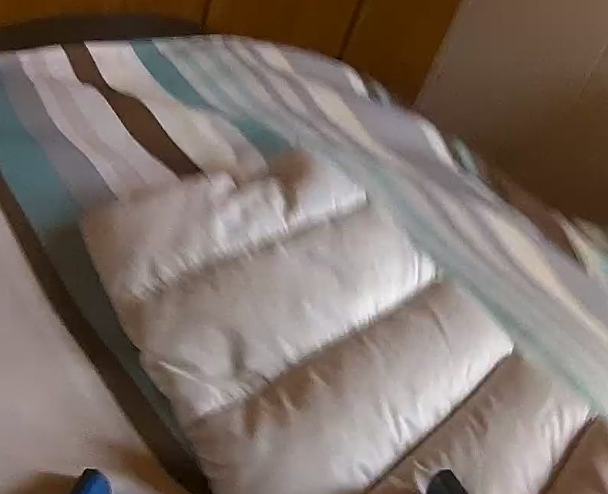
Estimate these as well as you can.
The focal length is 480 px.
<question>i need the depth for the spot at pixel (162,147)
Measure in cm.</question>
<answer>20.0 centimetres</answer>
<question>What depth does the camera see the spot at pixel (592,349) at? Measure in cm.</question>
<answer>20.5 centimetres</answer>
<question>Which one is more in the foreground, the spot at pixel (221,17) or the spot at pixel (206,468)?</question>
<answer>The spot at pixel (206,468)</answer>
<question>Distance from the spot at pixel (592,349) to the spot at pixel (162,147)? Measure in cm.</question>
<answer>22.5 centimetres</answer>
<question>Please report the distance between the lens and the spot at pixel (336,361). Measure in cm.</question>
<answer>12.7 centimetres</answer>
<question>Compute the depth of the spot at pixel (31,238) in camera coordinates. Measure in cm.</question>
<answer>14.7 centimetres</answer>
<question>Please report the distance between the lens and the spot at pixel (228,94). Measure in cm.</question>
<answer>25.5 centimetres</answer>
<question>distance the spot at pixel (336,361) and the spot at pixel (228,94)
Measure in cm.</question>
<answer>18.0 centimetres</answer>
